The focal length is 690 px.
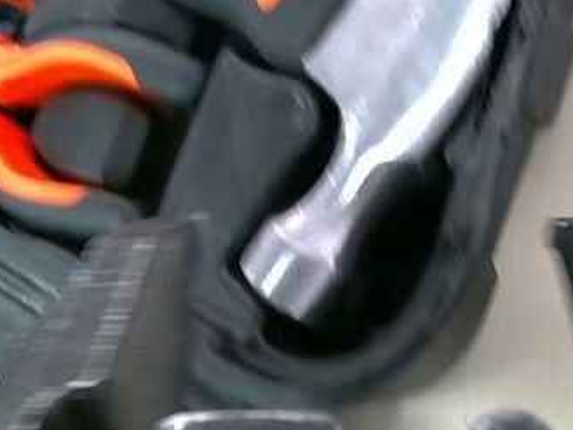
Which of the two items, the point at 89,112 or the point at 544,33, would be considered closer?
the point at 544,33

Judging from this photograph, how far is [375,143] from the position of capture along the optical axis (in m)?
0.125

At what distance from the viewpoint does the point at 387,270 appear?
4.67 inches

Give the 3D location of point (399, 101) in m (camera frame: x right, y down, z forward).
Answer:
(0.020, -0.020, 0.122)

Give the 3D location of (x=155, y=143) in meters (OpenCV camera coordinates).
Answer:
(-0.032, -0.018, 0.173)

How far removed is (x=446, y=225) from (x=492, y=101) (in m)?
0.021

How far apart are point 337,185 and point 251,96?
0.095 ft

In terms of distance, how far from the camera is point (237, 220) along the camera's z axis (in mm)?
137

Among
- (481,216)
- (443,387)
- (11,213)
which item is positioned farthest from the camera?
(11,213)

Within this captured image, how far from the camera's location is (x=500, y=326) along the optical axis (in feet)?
0.404

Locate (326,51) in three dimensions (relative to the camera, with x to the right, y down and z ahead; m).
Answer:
(0.008, -0.032, 0.133)

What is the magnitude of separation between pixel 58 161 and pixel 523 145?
0.126 m

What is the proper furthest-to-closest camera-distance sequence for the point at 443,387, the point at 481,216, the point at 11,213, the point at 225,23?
the point at 11,213 > the point at 225,23 > the point at 443,387 > the point at 481,216

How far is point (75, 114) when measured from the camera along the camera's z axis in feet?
0.612

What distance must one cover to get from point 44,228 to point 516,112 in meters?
0.117

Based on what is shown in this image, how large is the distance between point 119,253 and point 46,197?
9.1cm

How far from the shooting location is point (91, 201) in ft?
0.529

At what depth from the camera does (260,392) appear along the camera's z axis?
0.392 feet

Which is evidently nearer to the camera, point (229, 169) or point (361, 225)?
point (361, 225)

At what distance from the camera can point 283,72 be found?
0.462 feet

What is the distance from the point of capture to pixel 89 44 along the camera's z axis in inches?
6.97

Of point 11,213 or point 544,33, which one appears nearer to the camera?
point 544,33
